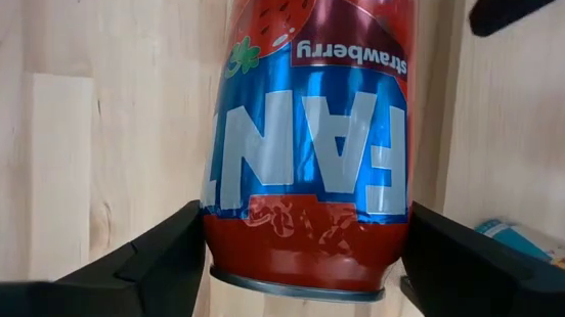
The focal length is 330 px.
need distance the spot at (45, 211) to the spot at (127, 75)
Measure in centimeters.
Around 11.9 cm.
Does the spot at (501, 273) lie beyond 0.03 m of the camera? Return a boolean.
True
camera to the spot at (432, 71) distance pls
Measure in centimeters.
Approximately 26.4 cm.
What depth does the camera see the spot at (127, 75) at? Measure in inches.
Its depth is about 9.3 in.
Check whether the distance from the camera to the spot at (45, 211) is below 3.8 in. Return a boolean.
False
